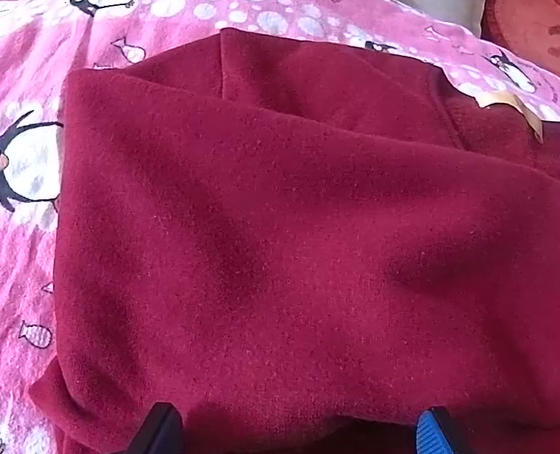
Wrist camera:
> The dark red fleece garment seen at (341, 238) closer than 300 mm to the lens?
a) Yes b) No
a
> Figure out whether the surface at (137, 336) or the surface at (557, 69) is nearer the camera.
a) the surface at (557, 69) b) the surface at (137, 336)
b
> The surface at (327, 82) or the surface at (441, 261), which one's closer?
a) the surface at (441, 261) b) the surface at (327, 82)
a
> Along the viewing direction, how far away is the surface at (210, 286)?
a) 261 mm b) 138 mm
b
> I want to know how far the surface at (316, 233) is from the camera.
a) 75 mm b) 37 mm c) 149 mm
c
